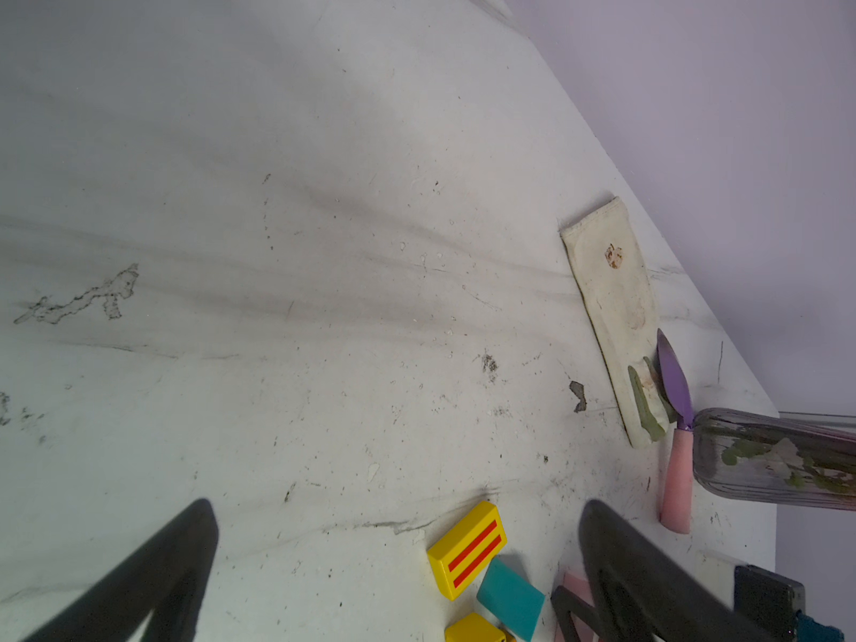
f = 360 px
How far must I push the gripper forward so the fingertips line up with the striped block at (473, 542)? 9.3 cm
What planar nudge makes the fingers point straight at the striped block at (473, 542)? right by 5.0 cm, then down by 15.1 cm
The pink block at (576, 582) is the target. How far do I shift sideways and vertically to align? right by 15.2 cm, then down by 24.2 cm
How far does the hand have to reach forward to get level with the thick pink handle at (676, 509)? 19.6 cm
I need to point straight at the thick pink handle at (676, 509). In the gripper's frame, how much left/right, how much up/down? right by 30.0 cm, then down by 26.2 cm
